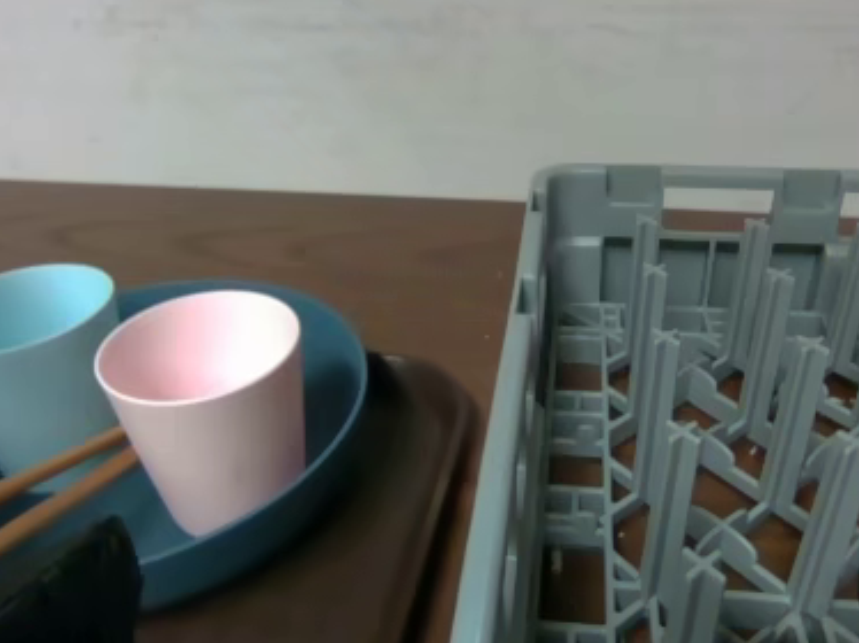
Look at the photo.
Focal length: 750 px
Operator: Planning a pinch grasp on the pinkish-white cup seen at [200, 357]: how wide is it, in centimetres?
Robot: Maybe 7 cm.
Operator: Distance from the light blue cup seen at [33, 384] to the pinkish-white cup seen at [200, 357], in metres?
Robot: They're about 0.06 m apart.
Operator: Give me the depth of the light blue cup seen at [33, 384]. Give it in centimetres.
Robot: Its depth is about 29 cm.
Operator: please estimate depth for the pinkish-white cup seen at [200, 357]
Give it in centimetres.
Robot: That's 31 cm.
